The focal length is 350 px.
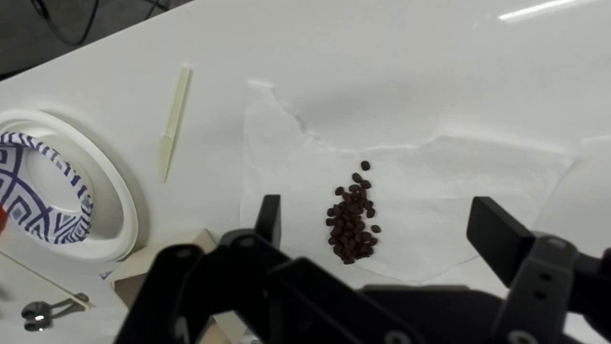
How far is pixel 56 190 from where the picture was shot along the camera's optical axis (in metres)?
0.47

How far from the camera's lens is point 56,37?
136.8 cm

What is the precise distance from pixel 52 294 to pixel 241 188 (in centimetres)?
47.5

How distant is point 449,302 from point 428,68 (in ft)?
0.76

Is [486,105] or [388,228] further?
[388,228]

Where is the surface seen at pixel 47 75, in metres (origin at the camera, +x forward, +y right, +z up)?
(0.391, -0.292, 0.109)

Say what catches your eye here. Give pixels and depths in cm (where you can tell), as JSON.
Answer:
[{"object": "counter", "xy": [363, 47], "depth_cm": 28.7}, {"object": "blue-patterned bowl", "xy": [59, 225], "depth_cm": 47.1}, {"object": "white plate", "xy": [129, 209], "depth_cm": 43.0}, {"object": "pale knife", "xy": [175, 118], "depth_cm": 37.0}, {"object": "pale box", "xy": [152, 255]}]

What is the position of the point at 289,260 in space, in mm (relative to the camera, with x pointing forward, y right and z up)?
(100, -5, -25)

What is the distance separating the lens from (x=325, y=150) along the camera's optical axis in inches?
13.29

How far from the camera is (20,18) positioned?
4.496 feet

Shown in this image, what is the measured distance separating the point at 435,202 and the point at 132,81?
328 millimetres

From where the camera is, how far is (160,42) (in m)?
0.34

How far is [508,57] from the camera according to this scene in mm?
261

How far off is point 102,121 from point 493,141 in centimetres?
40.4

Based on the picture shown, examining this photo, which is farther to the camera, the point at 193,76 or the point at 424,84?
the point at 193,76

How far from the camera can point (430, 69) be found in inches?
11.00

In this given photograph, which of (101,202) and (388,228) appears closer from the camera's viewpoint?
(388,228)

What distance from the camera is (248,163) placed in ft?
1.21
